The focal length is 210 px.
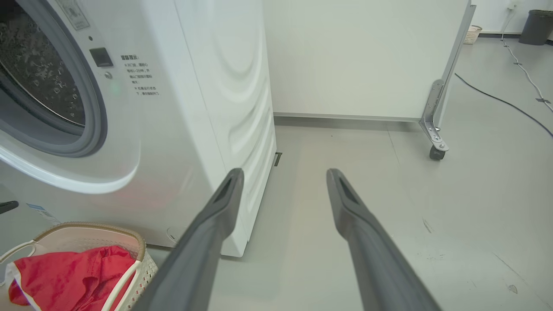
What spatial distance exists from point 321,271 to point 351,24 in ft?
2.347

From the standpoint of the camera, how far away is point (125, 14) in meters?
0.191

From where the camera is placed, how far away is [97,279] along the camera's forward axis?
1.263ft

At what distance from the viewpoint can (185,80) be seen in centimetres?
25.2

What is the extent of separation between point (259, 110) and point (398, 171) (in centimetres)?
51.5

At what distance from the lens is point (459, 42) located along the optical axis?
0.632 m

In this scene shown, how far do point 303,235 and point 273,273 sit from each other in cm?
12.0

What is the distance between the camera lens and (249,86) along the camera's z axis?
1.550 ft

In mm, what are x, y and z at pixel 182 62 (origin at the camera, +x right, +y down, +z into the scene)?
(-109, -108, 244)

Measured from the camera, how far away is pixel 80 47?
0.238 metres

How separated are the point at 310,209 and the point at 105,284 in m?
0.492

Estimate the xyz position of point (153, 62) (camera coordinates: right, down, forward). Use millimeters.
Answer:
(-129, -96, 218)

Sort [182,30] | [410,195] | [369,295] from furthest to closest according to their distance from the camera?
[410,195] → [182,30] → [369,295]

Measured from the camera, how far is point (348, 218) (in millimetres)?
80

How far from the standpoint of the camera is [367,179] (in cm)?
69.9

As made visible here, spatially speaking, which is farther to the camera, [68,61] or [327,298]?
[327,298]

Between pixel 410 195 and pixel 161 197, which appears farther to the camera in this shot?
pixel 410 195

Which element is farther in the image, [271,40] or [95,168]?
[271,40]

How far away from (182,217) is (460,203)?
2.394 ft

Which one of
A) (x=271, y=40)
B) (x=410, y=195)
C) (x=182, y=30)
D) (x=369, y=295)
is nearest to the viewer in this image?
(x=369, y=295)

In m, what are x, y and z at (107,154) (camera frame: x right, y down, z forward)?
(-0.290, 0.000, 0.355)

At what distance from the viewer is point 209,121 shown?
1.023 feet

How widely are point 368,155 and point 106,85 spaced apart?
0.773m
